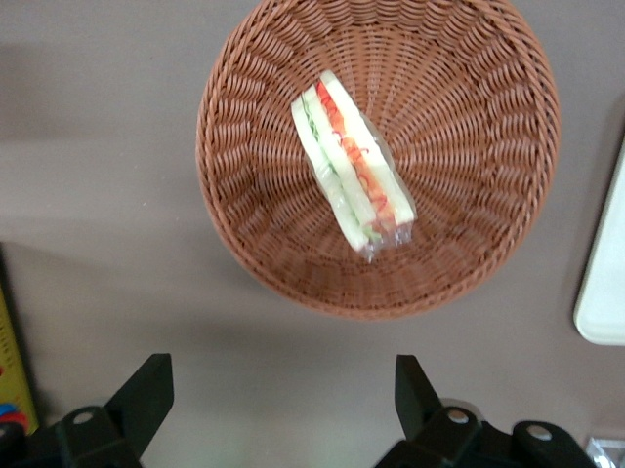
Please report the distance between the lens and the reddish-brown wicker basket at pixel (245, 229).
It's 13.8 inches away.

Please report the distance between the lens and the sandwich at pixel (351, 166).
It's 10.5 inches away.

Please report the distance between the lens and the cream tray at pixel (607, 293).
It's 15.5 inches away.

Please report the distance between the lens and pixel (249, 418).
It's 19.0 inches away.

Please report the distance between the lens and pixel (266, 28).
It's 11.1 inches away.

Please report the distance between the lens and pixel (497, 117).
It's 12.7 inches away.

